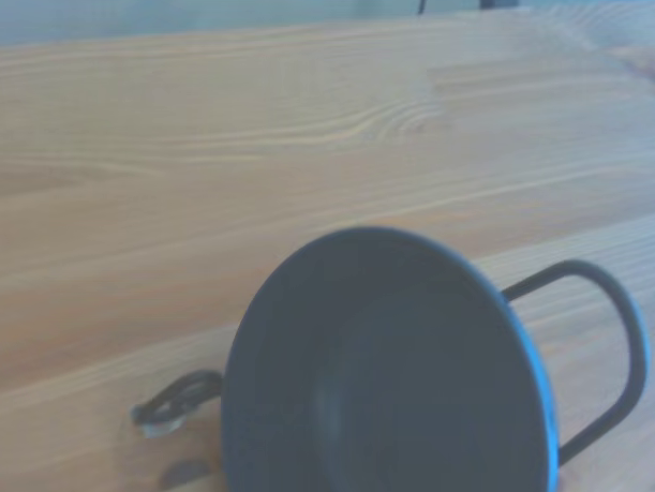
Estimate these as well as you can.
- Estimate the distance between the camera and the surface at (636,99).
- approximately 45.5 cm
- Please report the distance between the lens and the surface at (466,140).
- approximately 39.6 cm
- Determine whether the surface at (538,249) is positioned farther from the camera than the surface at (477,16).
- no
- How far away from the viewer does the surface at (641,33) sit?
- approximately 49.4 cm
- Distance of the surface at (283,172) from the lens?
- approximately 34.9 cm
